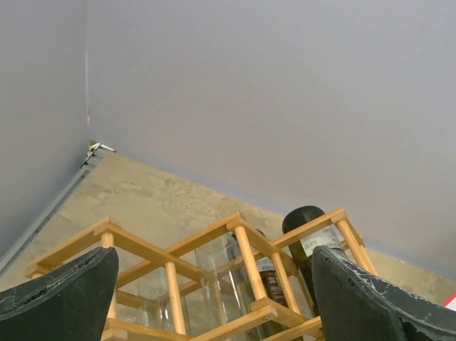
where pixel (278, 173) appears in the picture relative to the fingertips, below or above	above
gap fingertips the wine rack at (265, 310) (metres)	0.228
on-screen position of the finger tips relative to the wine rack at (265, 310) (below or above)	above
